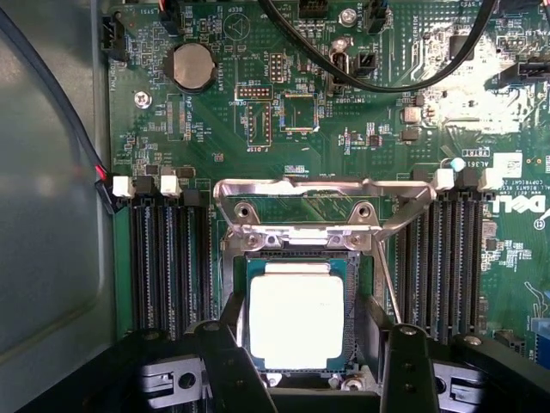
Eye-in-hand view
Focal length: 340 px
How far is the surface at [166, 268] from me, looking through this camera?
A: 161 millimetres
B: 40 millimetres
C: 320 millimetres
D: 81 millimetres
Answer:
A
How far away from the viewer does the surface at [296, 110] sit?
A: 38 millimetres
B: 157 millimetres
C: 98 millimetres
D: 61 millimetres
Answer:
B
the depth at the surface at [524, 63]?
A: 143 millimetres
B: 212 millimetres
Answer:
A
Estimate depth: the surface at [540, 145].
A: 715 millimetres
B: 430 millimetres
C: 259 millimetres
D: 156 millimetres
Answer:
D
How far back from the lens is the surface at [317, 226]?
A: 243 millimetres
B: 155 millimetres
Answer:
B
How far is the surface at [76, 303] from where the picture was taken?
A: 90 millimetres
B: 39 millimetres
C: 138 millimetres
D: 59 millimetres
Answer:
C
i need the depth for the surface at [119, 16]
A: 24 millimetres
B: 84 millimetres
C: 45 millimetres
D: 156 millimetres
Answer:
D
